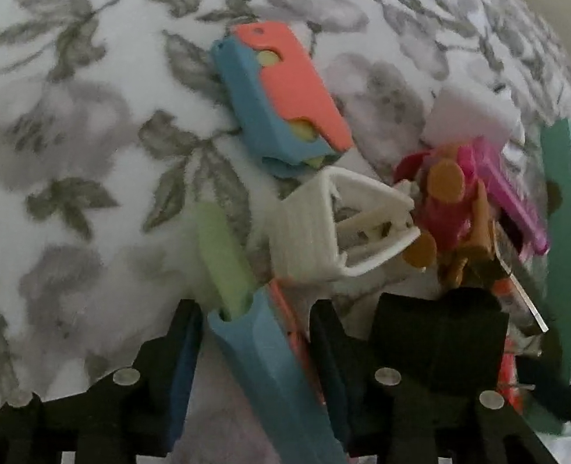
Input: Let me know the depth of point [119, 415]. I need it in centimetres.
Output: 6.3 centimetres
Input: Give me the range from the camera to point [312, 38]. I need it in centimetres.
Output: 17.5 centimetres
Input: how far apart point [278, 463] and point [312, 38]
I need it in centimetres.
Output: 20.4 centimetres
